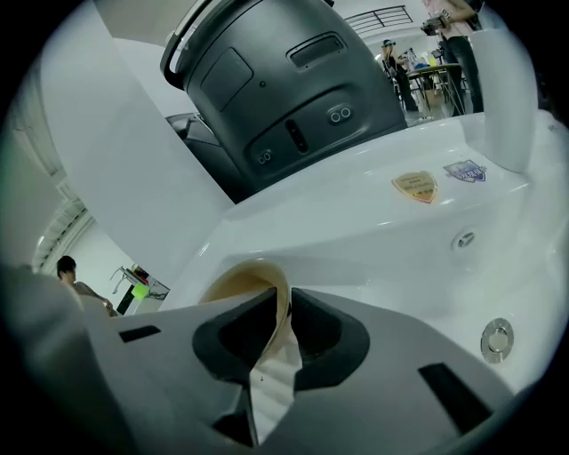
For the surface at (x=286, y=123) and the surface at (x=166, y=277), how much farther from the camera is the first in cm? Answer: 11.0 cm.
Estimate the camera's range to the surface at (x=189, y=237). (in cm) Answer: 22.5 cm.
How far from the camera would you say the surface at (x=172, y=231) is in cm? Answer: 20.1 cm.
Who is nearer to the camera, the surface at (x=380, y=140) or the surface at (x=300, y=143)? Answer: The surface at (x=380, y=140).
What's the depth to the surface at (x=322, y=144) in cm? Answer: 29.6 cm.
